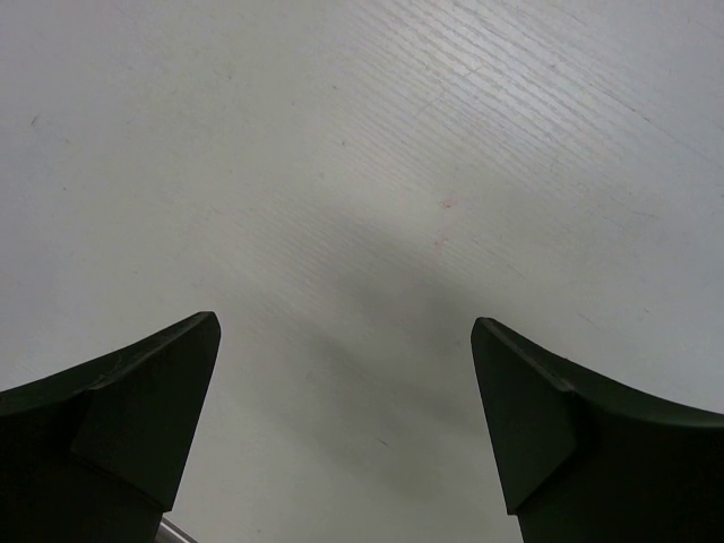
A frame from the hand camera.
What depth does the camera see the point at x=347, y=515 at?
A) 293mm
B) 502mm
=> A
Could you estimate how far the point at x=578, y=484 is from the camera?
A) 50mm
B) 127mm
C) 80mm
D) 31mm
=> C
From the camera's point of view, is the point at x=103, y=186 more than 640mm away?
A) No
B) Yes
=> A
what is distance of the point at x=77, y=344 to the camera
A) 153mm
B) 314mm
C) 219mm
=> B
